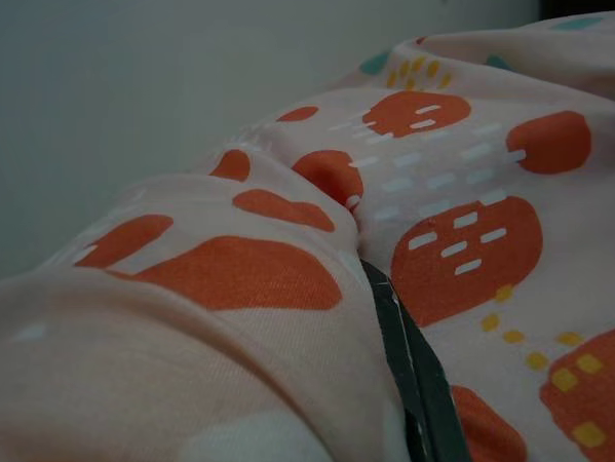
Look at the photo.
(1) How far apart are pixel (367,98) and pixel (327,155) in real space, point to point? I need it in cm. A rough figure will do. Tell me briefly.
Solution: Somewhere around 4cm.
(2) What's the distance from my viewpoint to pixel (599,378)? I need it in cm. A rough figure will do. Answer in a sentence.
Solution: It's about 7cm away.
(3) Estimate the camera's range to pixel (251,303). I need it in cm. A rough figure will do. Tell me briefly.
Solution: Around 6cm.
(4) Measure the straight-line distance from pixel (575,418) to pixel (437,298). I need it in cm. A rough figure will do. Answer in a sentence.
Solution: They're about 3cm apart.
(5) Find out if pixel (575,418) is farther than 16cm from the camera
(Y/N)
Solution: N
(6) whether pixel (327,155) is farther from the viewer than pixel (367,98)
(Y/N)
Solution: N
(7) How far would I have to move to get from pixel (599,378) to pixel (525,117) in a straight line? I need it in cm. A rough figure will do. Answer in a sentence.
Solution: It's about 7cm.
